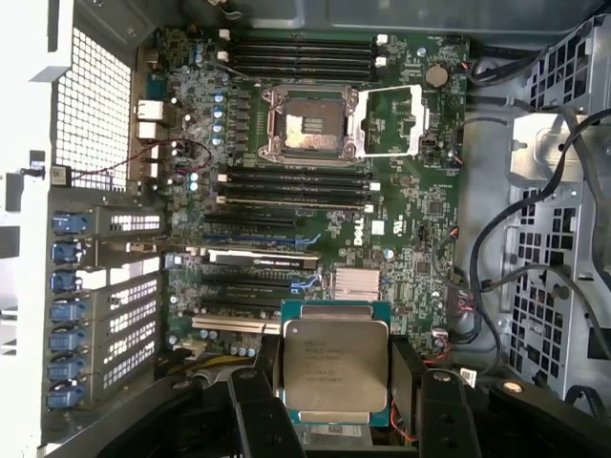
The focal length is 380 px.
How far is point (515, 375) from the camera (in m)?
0.35
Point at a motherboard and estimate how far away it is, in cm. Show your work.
Position in the image: (312, 190)
Opposite edges: (163, 191), (458, 197)
Apparent size = √((458 - 163)² + (197 - 191)²) = 295 px
True size ≈ 28.9 cm
Depth = focal length · true size / apparent size = 380 · 28.9 / 295 = 37.2 cm
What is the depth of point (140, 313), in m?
0.34
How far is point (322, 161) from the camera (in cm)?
36.5
